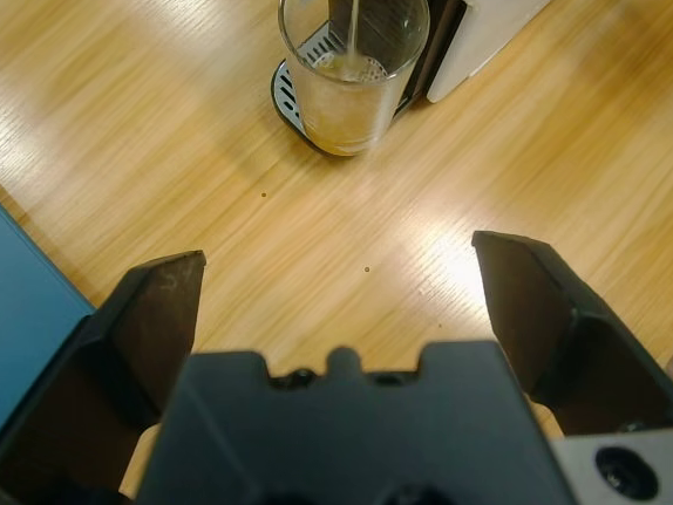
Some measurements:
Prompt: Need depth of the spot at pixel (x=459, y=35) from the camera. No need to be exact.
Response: Approximately 8 in.

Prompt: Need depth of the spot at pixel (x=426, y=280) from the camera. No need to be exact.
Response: Approximately 11 in.

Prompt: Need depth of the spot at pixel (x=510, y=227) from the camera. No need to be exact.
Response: Approximately 11 in.

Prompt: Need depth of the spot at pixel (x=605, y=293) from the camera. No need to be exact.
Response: Approximately 11 in.

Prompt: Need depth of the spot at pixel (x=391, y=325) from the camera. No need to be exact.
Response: Approximately 10 in.

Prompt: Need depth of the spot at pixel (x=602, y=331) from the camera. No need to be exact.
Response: Approximately 3 in.

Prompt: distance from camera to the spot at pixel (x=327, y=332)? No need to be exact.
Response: Roughly 10 in.

